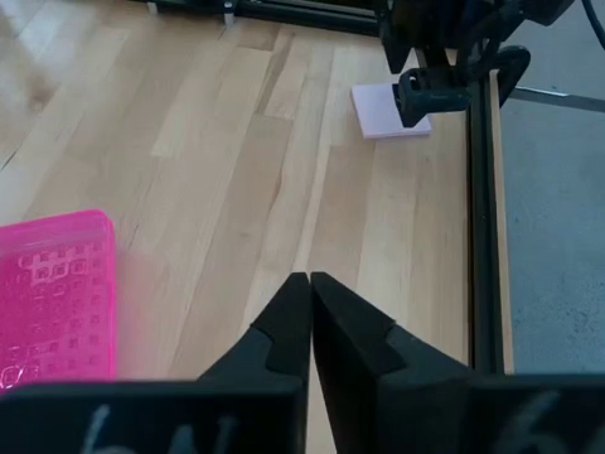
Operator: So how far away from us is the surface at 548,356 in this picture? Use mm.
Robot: I'd estimate 1249 mm.
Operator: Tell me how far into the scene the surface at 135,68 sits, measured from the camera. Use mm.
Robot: Approximately 488 mm.
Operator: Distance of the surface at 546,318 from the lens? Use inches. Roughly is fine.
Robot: The camera is 51 in from the surface at 546,318.
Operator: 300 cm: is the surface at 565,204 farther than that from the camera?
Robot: No.
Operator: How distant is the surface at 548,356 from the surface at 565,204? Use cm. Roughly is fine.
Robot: 57 cm
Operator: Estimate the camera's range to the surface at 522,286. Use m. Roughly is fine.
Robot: 1.35 m, roughly.
